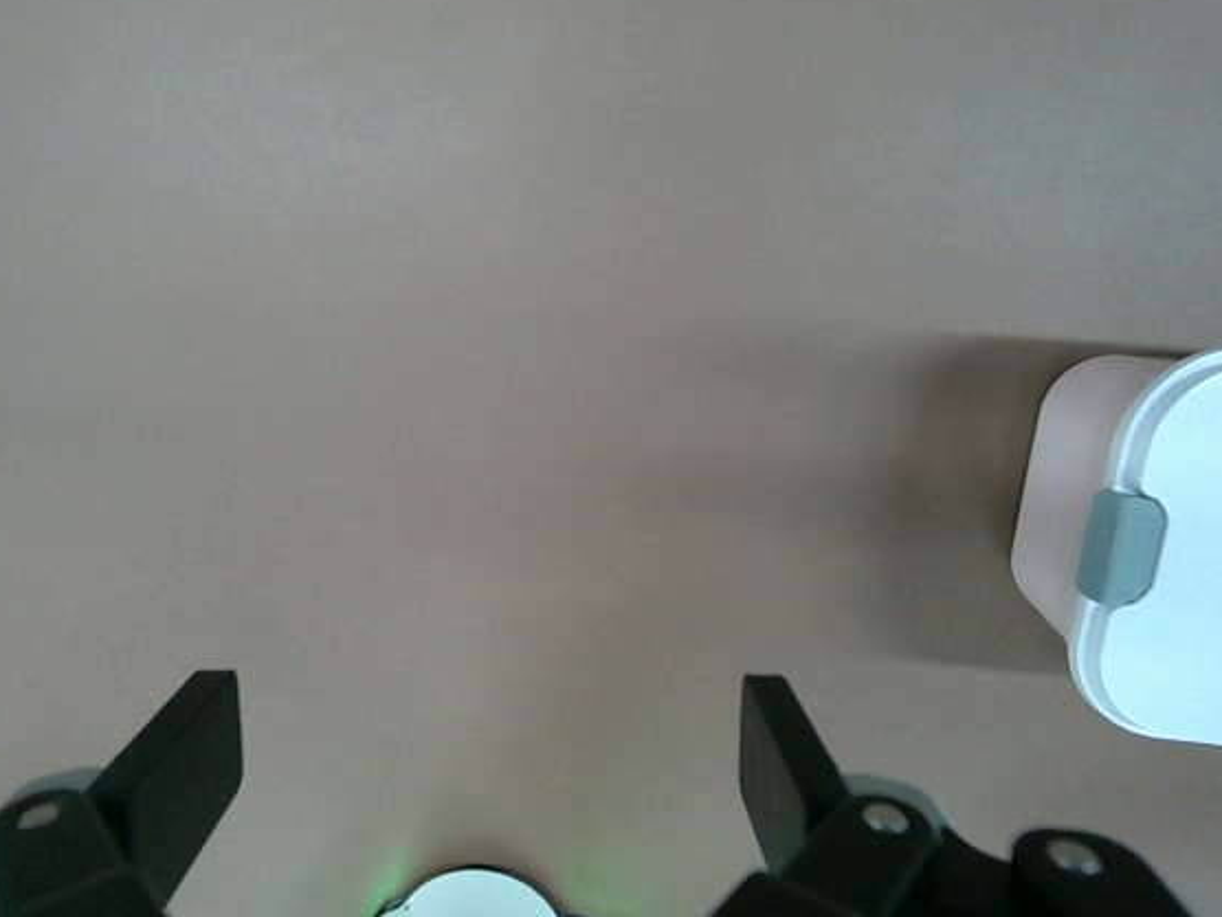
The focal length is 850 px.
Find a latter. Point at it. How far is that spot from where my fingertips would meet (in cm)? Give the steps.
Where the fingertips would meet: pixel (489, 721), depth ≈ 16.4 cm
Latter: pixel (1119, 544), depth ≈ 47.3 cm
Ahead = object depth - fingertip depth = 47.3 - 16.4 = 30.9 cm
Right of the fingertips ≈ 33.3 cm
Down from the fingertips ≈ 1.9 cm
Straight-line distance = √(ahead² + right² + down²) = √(30.9² + 33.3² + 1.9²) = 45.5 cm
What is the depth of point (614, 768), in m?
0.69
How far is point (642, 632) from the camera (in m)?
0.66
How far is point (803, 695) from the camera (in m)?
0.67
